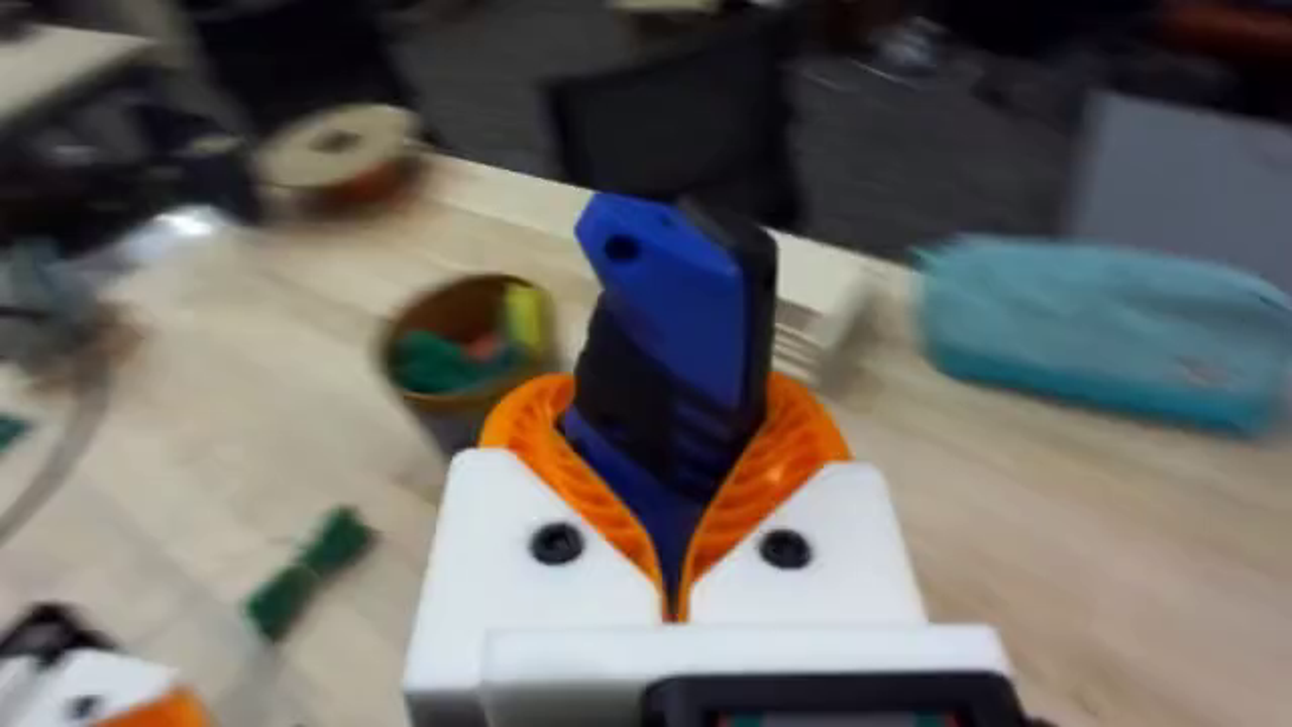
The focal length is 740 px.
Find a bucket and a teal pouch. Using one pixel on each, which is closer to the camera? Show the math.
Bucket: at (455, 312), depth ≈ 60.6 cm
Teal pouch: at (1119, 330), depth ≈ 49.9 cm
Comparison: 49.9 < 60.6
Closer to the camera: teal pouch
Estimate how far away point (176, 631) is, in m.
0.53
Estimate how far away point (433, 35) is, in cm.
438.5
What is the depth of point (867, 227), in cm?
228.5
